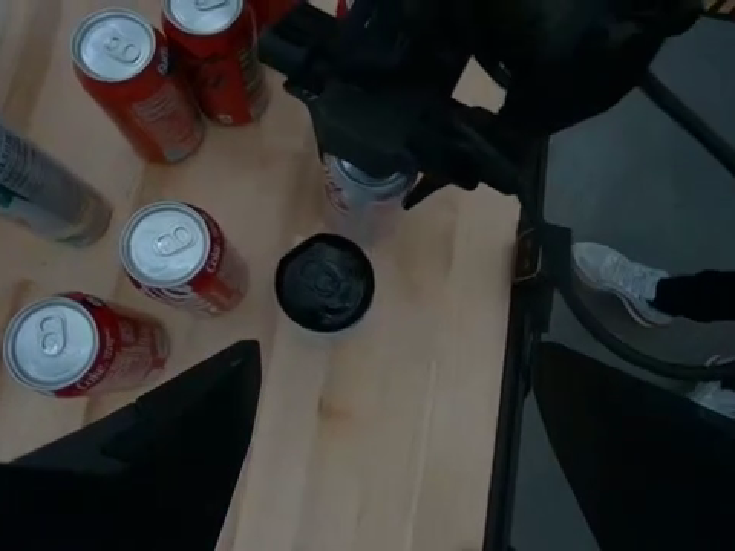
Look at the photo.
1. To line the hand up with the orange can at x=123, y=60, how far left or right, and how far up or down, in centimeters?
Left: 16.3cm / up: 8.1cm.
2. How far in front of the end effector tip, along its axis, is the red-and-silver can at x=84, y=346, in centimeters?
16.0cm.
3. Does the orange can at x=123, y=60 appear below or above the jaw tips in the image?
Above.
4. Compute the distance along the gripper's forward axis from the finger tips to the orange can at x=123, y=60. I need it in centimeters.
25.4cm.
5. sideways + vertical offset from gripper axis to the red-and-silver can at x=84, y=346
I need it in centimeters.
Left: 16.8cm / down: 7.9cm.
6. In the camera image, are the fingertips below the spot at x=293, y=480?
No.
